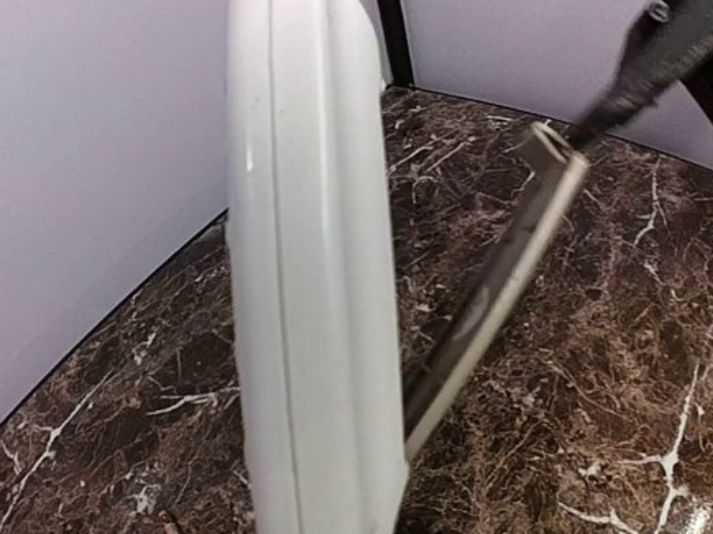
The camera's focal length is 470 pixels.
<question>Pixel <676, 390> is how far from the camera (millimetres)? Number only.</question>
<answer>328</answer>
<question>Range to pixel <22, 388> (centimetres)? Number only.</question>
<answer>48.7</answer>
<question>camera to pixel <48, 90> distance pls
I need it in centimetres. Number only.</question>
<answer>41.7</answer>
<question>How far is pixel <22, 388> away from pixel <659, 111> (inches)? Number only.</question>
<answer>38.3</answer>
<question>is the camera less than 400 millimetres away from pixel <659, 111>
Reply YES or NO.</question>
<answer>NO</answer>
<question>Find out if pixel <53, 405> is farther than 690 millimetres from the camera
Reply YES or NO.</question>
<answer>NO</answer>
